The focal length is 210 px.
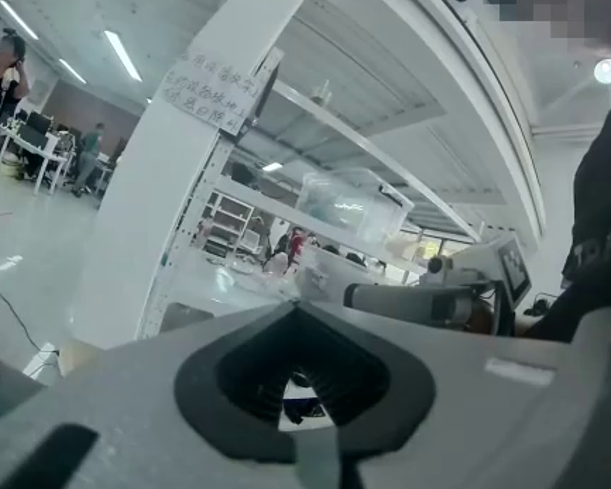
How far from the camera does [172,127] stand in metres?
0.474

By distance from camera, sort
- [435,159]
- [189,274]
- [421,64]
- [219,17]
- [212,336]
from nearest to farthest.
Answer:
1. [212,336]
2. [219,17]
3. [189,274]
4. [421,64]
5. [435,159]

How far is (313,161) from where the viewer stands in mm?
1413

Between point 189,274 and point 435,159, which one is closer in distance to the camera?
point 189,274

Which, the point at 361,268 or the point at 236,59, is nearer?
the point at 236,59

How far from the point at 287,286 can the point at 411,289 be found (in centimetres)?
109.1

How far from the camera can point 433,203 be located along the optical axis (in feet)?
3.866

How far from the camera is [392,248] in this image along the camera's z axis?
1.106 metres

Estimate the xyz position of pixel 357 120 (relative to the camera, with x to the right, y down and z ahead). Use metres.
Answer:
(0.663, -1.480, 2.274)

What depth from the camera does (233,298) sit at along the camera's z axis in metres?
0.843

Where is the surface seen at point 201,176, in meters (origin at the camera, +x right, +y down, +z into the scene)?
(-0.343, -0.214, 0.624)

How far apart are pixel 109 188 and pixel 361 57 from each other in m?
1.955

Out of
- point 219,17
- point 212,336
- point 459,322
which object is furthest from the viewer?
point 219,17

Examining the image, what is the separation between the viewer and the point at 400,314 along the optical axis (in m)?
0.153

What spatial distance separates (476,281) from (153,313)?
34.33 inches

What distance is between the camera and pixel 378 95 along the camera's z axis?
5.643 ft

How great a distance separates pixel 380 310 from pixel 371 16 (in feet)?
4.805

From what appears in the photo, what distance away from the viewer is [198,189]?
630mm

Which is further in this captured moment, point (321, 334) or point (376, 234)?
point (376, 234)

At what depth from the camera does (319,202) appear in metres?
1.163

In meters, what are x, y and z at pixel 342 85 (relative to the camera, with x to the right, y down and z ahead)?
(0.399, -1.568, 1.744)

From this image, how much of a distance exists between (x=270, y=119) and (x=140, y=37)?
2.835 metres

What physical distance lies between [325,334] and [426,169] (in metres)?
3.409
